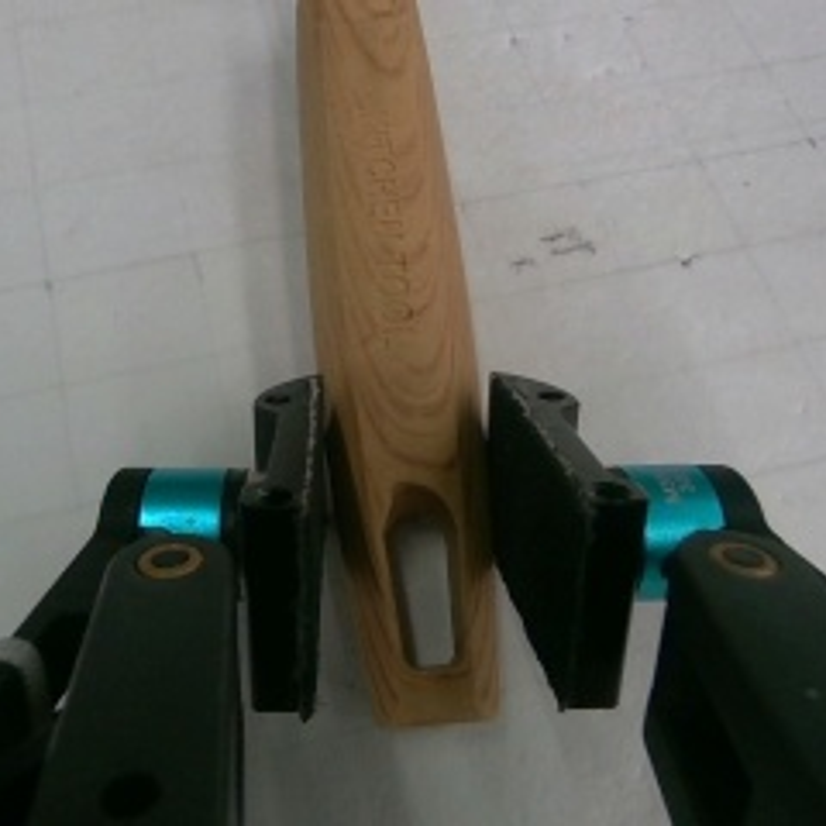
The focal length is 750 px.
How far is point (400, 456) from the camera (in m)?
0.09
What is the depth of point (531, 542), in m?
0.08
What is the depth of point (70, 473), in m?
0.11
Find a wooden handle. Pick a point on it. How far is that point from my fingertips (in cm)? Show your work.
Where the fingertips would meet: at (388, 456), depth ≈ 11.2 cm
Wooden handle: at (387, 283), depth ≈ 9.6 cm
Forward = object depth - fingertip depth = 9.6 - 11.2 = -1.6 cm
Right of the fingertips ≈ -0.1 cm
Down from the fingertips ≈ -2.3 cm
Total distance = sqrt(forward^2 + right^2 + down^2) = sqrt((-1.6)^2 + (-0.1)^2 + (-2.3)^2) = 2.8 cm
